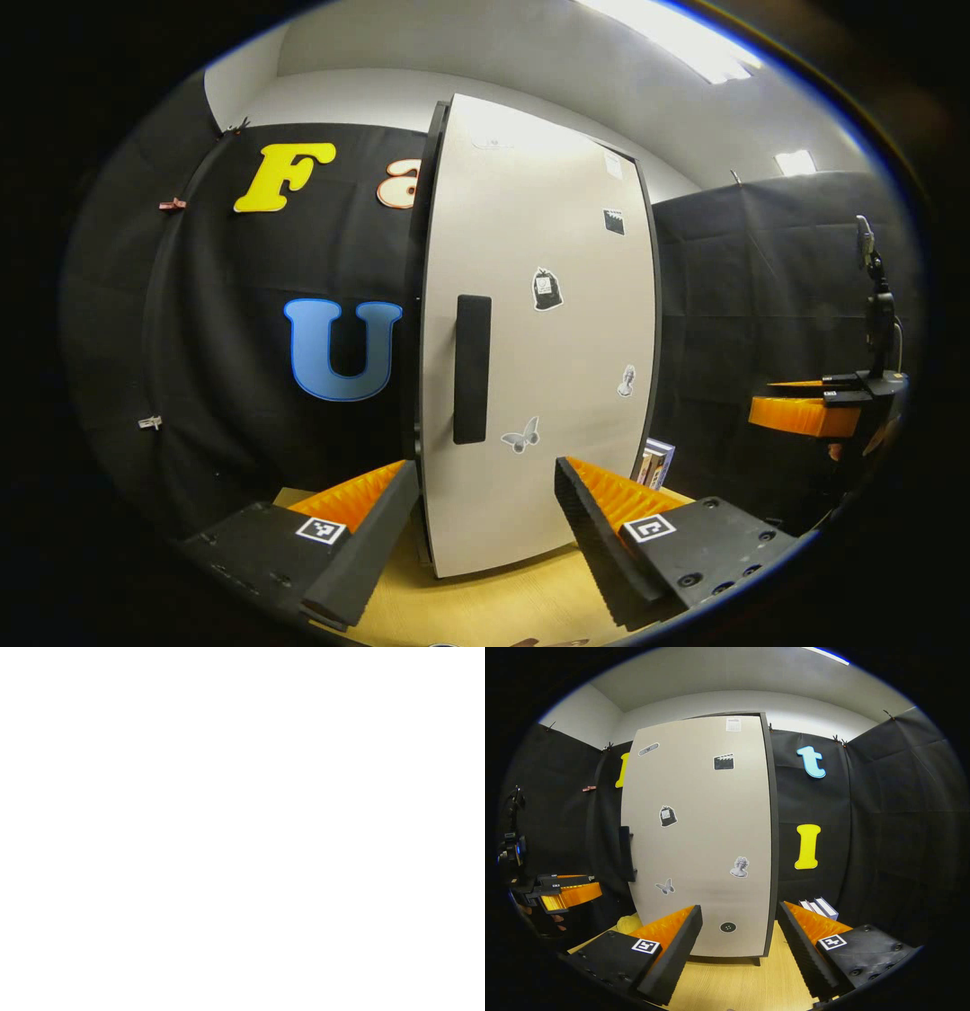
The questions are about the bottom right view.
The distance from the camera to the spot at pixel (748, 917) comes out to 31.9 centimeters.
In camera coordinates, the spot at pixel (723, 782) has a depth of 31.9 centimeters.
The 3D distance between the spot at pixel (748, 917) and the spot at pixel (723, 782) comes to 34.1 centimeters.
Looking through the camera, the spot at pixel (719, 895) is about 32.0 centimeters away.
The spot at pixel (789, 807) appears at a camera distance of 83.2 centimeters.
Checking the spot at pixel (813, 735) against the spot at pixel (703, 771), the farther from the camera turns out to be the spot at pixel (813, 735).
